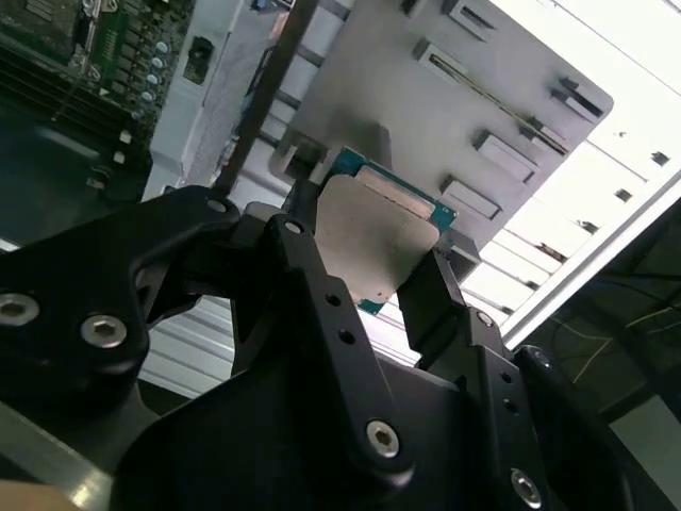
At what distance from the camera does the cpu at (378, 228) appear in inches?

5.7

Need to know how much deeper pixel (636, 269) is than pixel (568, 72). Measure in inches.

38.0

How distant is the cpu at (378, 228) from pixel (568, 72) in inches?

11.0

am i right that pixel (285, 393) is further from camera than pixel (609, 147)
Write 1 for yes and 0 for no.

0

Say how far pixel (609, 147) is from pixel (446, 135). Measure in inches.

5.7

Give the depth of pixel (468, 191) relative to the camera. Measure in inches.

14.5

